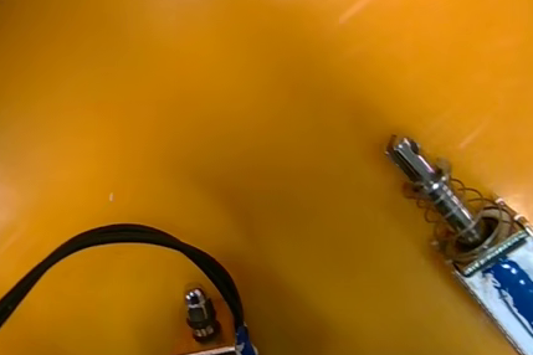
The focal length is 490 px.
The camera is 9.1 centimetres above the tabletop.
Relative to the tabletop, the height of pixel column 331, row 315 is 0.0 centimetres.
